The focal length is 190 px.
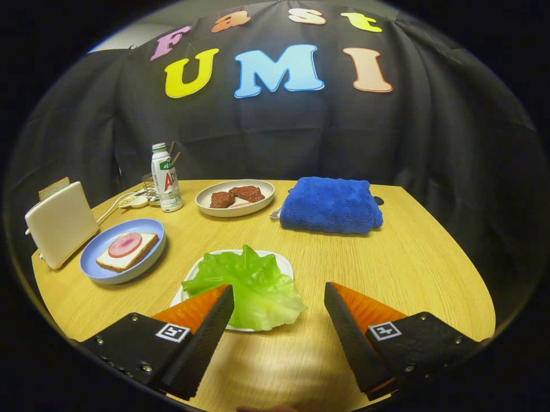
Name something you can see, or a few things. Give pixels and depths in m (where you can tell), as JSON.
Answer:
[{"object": "green lettuce leaf", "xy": [250, 285]}, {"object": "blue plate", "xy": [99, 274]}, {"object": "white tray", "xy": [281, 262]}, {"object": "cream toaster", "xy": [59, 223]}, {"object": "white bottle", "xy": [165, 182], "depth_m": 0.430}, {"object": "folded blue towel", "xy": [331, 205], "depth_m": 0.326}]

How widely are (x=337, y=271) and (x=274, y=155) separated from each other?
0.593 metres

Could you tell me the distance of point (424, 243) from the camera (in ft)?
0.820

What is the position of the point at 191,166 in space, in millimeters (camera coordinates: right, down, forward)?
(-393, -218, 807)

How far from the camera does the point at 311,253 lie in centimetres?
27.7

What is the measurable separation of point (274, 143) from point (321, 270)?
23.60 inches

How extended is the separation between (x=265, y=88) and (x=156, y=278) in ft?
2.538

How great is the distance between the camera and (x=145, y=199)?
0.526 m

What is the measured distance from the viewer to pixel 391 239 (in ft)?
0.919

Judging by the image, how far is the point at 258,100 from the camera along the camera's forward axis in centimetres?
63.1

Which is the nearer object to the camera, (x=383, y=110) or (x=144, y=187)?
(x=383, y=110)

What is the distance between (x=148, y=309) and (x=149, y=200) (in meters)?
0.451

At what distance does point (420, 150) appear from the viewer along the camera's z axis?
0.551 meters

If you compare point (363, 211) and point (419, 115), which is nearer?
point (363, 211)

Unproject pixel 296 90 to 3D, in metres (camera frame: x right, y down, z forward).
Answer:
(0.078, -0.508, 0.580)

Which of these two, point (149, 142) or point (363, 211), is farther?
point (149, 142)

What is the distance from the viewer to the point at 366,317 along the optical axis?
79mm

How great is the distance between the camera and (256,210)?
447 mm
